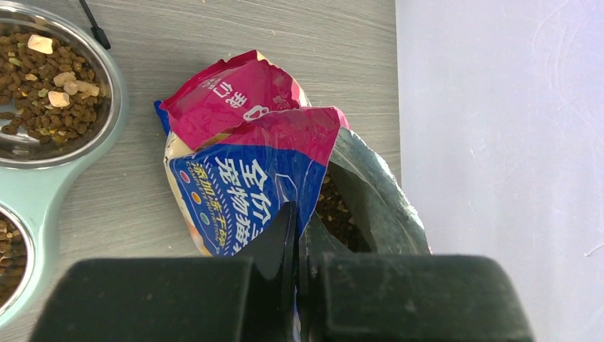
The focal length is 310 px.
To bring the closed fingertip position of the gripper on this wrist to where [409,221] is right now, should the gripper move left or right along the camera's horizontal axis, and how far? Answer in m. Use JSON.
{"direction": "right", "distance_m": 0.046}

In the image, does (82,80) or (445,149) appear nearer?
(82,80)

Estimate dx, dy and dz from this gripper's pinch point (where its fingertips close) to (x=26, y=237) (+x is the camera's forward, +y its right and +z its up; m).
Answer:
(0.106, -0.228, -0.037)

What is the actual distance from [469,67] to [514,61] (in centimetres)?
7.7

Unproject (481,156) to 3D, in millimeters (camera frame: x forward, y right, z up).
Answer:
(604, 354, 30)

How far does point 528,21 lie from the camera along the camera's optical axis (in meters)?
0.525

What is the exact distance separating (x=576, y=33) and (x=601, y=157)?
198mm

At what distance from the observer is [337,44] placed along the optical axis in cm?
54.8

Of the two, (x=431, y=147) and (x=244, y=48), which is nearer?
(x=244, y=48)

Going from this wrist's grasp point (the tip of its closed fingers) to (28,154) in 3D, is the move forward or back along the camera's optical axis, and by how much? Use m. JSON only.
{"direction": "forward", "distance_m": 0.122}

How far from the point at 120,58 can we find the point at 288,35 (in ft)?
0.804

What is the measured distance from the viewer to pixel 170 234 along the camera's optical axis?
0.380 m

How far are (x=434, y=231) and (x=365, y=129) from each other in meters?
0.296

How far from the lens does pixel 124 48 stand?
0.341 m

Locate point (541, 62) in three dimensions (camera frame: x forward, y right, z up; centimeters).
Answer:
(51.7, 40.7, 18.5)

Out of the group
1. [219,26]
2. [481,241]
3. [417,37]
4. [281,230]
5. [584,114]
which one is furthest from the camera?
[417,37]

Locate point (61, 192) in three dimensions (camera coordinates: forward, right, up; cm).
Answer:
(27.4, -21.6, -1.8)

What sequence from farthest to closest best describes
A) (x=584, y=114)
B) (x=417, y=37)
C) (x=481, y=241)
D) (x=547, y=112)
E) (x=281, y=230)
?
(x=417, y=37), (x=481, y=241), (x=547, y=112), (x=584, y=114), (x=281, y=230)

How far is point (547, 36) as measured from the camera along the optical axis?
50.8 cm

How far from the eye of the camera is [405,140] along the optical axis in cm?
72.4

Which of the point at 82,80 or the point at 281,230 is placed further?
the point at 82,80

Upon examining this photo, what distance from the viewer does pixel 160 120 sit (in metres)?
0.363

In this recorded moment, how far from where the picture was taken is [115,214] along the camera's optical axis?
342 millimetres

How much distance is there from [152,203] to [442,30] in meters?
0.637

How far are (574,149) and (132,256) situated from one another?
676 millimetres

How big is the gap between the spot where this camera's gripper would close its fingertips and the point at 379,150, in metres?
0.520

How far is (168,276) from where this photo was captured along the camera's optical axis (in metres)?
0.033
